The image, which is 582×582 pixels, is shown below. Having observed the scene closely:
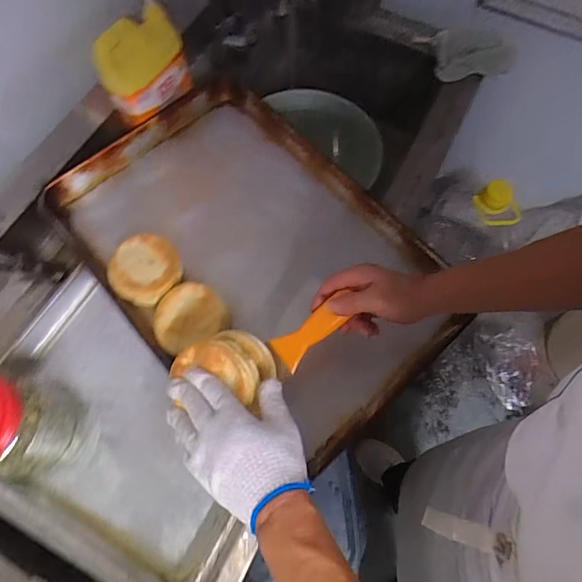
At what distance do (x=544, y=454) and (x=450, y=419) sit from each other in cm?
122.0

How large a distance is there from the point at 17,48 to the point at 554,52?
143.5cm

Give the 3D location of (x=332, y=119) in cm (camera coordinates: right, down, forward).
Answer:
(11.1, -45.9, 115.5)

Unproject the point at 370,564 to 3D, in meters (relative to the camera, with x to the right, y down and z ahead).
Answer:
(0.221, 0.757, 1.194)

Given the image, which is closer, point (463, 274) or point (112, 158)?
point (463, 274)

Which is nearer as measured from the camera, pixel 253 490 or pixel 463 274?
pixel 253 490

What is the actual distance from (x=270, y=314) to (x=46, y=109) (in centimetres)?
53.6

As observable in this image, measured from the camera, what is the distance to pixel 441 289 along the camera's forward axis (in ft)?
1.593

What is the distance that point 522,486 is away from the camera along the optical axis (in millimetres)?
375

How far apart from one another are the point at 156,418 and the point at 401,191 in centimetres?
61.9

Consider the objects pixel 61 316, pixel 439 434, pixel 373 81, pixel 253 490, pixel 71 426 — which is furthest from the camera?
pixel 439 434

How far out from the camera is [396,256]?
28.11 inches

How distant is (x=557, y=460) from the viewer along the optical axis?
0.335m

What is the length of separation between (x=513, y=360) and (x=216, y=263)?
1256mm

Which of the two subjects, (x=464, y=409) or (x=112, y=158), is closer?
(x=112, y=158)

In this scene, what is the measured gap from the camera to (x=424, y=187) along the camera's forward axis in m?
0.869

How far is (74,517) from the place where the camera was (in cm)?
60.1

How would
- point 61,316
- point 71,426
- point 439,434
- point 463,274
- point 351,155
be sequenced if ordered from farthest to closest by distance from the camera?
point 439,434
point 351,155
point 61,316
point 71,426
point 463,274

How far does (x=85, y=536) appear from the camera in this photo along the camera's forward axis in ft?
1.860

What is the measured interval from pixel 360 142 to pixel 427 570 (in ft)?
3.456

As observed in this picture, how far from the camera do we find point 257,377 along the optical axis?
1.644 feet

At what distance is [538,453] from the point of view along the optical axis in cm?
36.0

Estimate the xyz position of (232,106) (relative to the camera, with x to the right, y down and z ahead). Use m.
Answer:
(-0.108, -0.342, 0.801)
